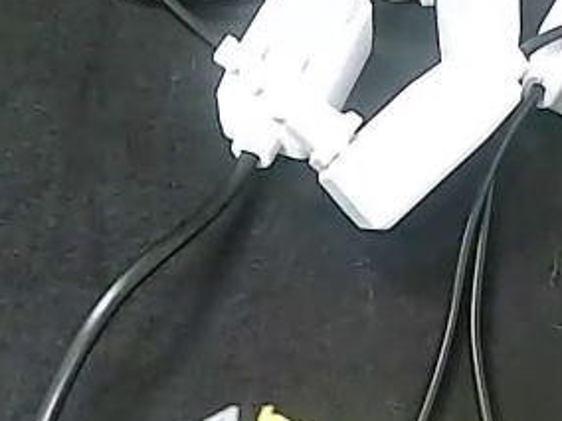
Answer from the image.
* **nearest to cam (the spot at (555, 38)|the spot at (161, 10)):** The spot at (555, 38).
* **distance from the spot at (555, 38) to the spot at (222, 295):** 4.2 inches.
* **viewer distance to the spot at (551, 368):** 8.2 inches.
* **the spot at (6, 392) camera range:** 8.5 inches.
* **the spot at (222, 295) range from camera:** 8.9 inches.
